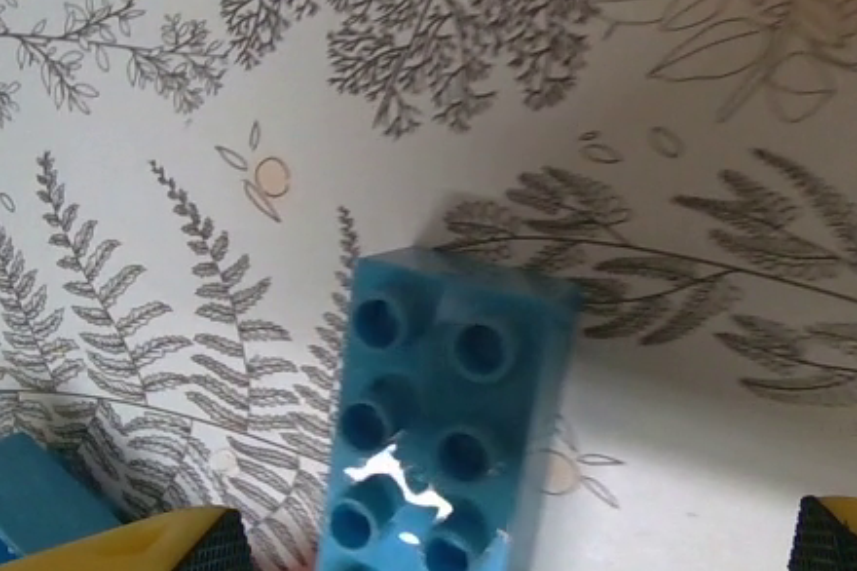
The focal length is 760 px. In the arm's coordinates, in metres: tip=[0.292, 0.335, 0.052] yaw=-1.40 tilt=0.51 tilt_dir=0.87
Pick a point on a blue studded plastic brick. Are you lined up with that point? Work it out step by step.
Blue studded plastic brick: pixel (456, 340)
Where the gripper would land: (590, 450)
Offset right in the image: about -0.015 m
Offset up in the image: about 0.022 m
Image right, in the arm's axes = (cos(yaw), sin(yaw)) = (cos(-1.40), sin(-1.40)) = (0.170, -0.985)
Image up, in the arm's axes = (-sin(yaw), cos(yaw)) = (0.985, 0.170)
Move = offset right * image right + offset up * image up = -0.015 * (0.170, -0.985) + 0.022 * (0.985, 0.170) = (0.019, 0.019) m
Target = tip + move = (0.292, 0.335) + (0.019, 0.019) = (0.311, 0.354) m
Length of the move = sqrt(0.019^2 + 0.019^2) = 0.027 m
Lined up (within 0.02 m)? 0.027 >= 0.02, so no
